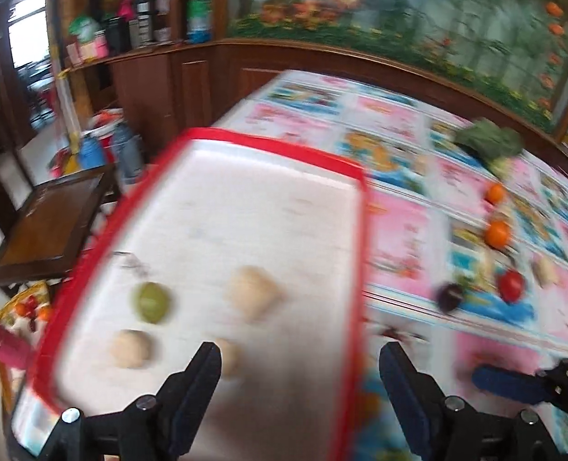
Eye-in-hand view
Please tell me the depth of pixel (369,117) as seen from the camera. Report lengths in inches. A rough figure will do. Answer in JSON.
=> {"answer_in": 17}
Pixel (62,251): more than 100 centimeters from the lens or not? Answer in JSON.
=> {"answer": false}
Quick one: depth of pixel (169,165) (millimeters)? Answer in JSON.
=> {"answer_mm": 261}
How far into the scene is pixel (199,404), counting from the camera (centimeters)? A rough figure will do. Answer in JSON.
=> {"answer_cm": 8}
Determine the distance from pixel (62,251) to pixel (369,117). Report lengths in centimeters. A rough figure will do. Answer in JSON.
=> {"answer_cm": 72}
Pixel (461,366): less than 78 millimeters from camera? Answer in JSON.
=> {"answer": false}
